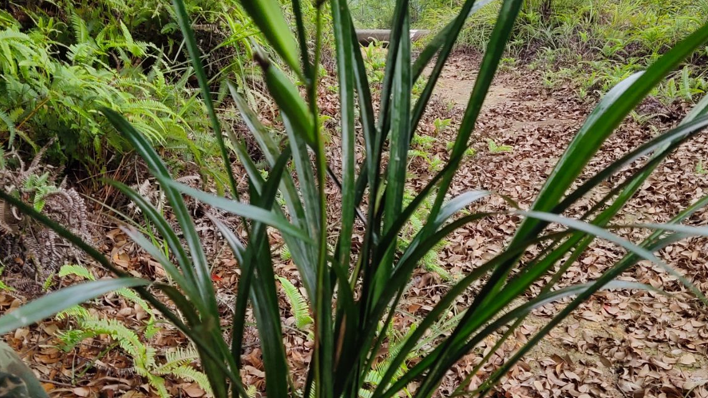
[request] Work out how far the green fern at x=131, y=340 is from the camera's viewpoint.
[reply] 44.0in
